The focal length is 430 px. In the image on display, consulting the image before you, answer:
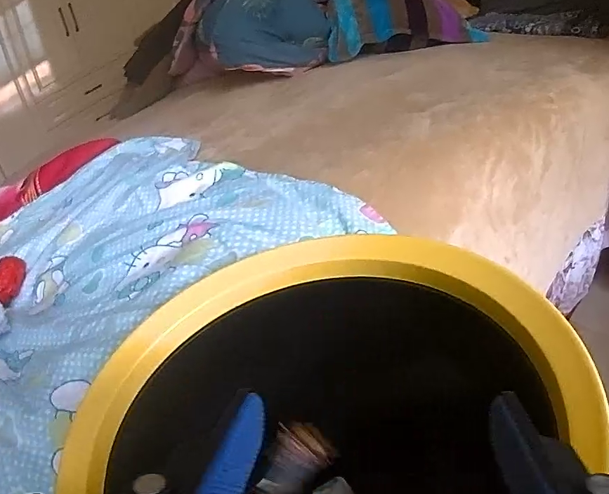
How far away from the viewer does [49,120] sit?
2.429 metres

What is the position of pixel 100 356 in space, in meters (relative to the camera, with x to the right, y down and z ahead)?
(-0.150, 0.074, 0.278)

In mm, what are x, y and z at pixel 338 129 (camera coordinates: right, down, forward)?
(44, -162, 577)

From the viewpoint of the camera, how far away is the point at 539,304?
0.182 m

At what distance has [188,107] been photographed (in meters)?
1.176

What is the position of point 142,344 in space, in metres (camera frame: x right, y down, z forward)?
(-0.103, 0.058, 0.253)

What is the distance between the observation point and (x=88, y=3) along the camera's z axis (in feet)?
7.554

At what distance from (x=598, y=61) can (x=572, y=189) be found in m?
0.333

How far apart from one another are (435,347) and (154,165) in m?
0.468

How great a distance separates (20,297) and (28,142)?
256.4cm

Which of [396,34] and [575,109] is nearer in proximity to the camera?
[575,109]

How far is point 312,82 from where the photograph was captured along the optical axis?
93.0 cm

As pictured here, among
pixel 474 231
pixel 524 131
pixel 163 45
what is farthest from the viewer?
pixel 163 45

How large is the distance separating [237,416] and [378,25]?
108.5cm

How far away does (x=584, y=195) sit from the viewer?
56.5 centimetres

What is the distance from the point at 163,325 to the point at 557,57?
823 millimetres

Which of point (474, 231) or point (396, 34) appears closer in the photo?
point (474, 231)

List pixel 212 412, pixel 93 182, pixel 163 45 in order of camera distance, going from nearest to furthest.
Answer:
pixel 212 412, pixel 93 182, pixel 163 45

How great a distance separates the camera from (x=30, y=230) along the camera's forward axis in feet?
2.040

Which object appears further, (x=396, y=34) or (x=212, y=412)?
(x=396, y=34)

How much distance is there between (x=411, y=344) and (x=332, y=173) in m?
0.246

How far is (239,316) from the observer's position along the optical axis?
278 mm

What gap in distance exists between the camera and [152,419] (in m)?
0.234
